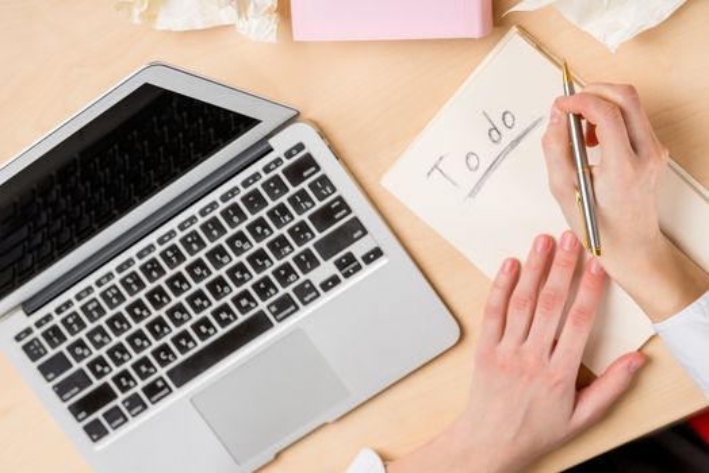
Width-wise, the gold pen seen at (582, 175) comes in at 1.0 centimetres.
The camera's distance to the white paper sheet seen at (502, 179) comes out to 112.9 centimetres.
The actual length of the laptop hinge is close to 23.0 centimetres.
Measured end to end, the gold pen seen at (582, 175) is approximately 14.1 centimetres.
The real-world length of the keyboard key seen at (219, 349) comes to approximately 8.9 centimetres.
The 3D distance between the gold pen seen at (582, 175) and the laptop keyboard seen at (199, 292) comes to 31.0 centimetres.
